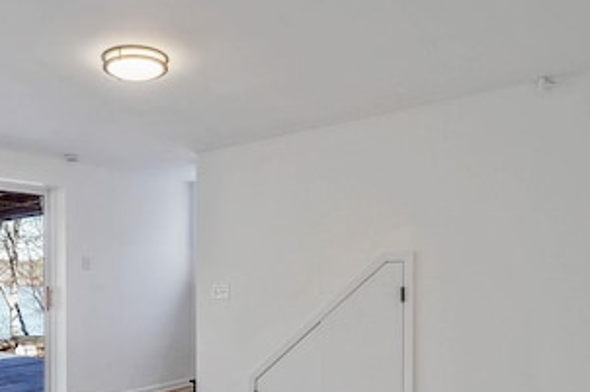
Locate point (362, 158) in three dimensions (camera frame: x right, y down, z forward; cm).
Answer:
(42, -23, 403)

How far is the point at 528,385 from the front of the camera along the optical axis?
3298mm

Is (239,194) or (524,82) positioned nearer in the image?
(524,82)

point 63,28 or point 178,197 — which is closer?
point 63,28

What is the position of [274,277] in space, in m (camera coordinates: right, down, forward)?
(-0.18, 0.66, 4.32)

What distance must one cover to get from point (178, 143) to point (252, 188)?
0.73 meters

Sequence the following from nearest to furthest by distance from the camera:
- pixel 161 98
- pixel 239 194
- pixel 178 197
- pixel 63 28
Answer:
1. pixel 63 28
2. pixel 161 98
3. pixel 239 194
4. pixel 178 197

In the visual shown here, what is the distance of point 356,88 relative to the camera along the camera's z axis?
3445mm

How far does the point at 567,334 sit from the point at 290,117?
211 centimetres

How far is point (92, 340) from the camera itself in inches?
196

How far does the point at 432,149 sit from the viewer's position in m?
3.78

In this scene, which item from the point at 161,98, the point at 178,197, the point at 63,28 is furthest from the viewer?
the point at 178,197

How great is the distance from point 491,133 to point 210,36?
6.10 ft

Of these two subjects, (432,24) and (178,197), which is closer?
(432,24)

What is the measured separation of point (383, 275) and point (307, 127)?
1234mm

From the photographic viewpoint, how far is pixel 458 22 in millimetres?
2691

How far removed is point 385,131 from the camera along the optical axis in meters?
3.96

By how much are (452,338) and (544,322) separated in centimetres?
50

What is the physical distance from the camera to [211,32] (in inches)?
99.9

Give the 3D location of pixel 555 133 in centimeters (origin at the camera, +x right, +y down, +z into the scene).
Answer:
(136, -30, 342)

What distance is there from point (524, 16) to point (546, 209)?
1172mm

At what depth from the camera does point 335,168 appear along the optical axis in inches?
163

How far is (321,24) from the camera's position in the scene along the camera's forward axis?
8.43 feet
